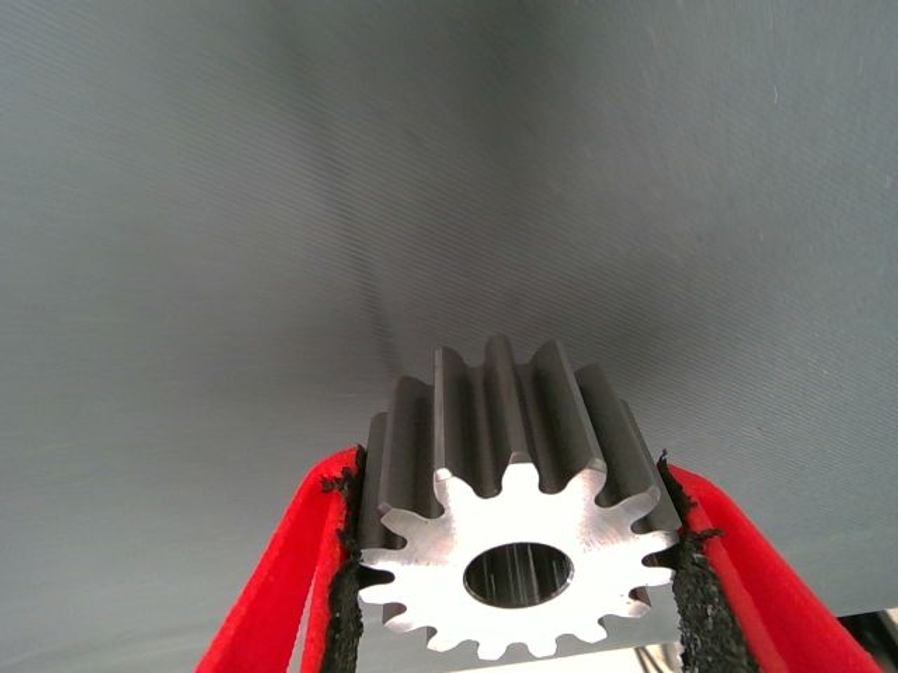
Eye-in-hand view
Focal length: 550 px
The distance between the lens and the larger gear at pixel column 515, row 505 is 7.3 centimetres.
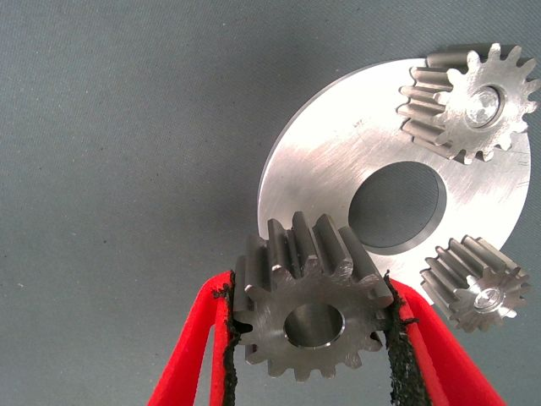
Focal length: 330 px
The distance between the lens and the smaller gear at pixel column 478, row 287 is 14.7 centimetres.
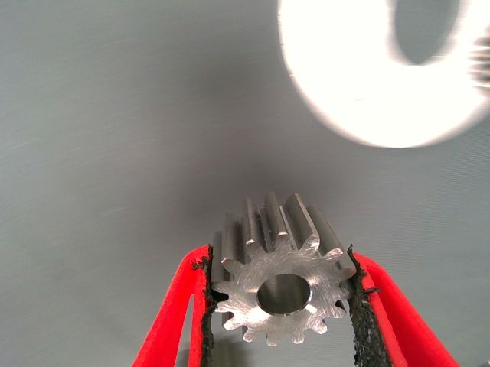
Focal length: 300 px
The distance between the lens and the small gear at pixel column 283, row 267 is 8.2 centimetres.
